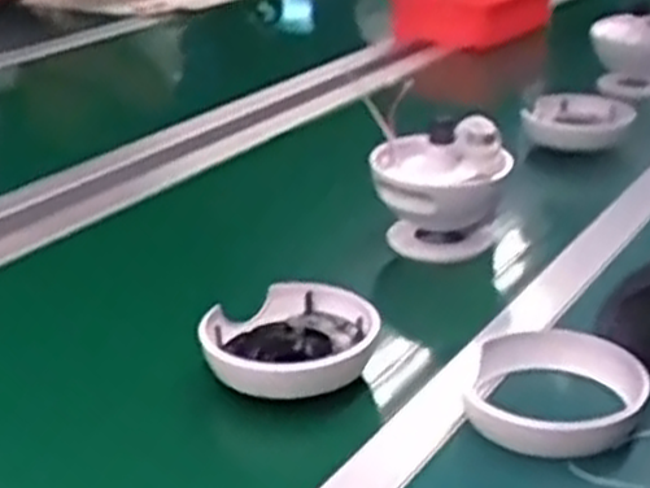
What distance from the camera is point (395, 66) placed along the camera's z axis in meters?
1.446

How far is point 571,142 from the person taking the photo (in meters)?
1.110

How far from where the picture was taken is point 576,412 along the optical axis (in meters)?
0.691

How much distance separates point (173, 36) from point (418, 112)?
567mm

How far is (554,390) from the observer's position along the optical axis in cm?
69.2

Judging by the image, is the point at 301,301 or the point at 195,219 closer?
the point at 301,301

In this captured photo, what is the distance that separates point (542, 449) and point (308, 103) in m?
0.441

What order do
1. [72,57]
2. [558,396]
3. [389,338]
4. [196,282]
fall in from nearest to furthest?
[558,396]
[389,338]
[196,282]
[72,57]

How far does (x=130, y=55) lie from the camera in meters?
1.858

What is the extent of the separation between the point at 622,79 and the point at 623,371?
29.13 inches

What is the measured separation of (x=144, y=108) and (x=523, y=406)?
4.740 feet

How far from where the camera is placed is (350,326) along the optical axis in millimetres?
704

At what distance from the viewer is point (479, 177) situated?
86.3 centimetres

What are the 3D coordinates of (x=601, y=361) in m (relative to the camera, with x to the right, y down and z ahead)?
(0.186, 0.079, 0.674)

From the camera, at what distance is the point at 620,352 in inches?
26.07

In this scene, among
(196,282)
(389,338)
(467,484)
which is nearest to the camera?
(467,484)

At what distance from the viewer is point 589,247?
1.283 metres

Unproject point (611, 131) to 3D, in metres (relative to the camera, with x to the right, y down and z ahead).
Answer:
(0.310, -0.121, 1.099)

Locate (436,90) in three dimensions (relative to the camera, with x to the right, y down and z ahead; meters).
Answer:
(0.165, -0.225, 1.514)

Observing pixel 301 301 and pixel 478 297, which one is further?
pixel 478 297

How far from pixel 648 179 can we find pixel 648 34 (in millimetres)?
187

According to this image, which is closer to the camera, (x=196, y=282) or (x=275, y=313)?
(x=275, y=313)

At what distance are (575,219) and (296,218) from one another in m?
0.460
